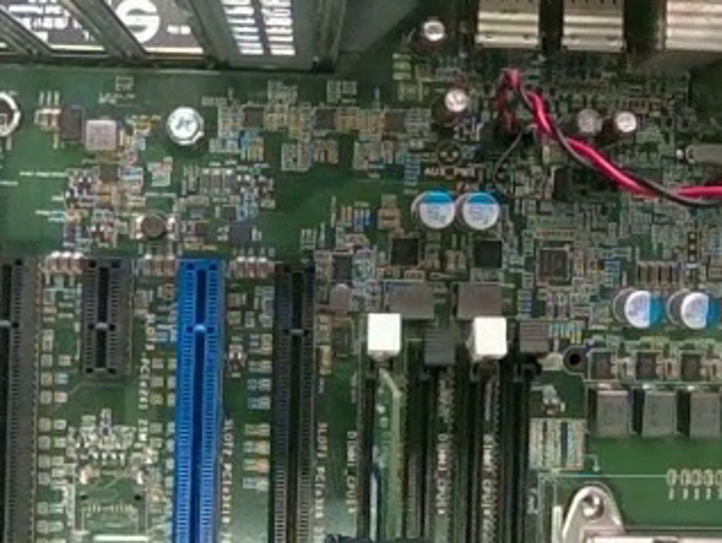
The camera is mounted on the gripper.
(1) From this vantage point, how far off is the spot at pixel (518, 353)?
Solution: 7.4in
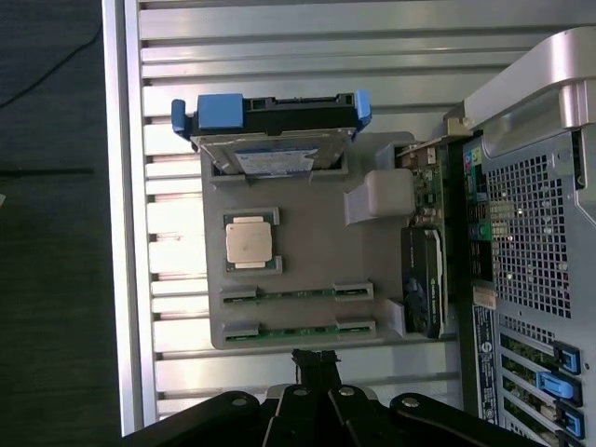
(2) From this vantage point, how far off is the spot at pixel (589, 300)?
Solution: 8.7in
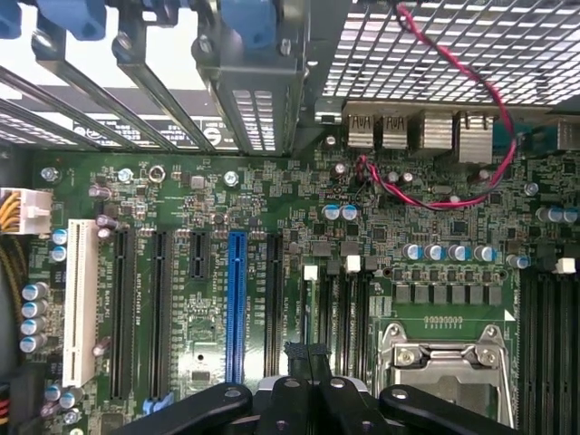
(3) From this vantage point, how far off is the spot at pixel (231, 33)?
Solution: 3.5in
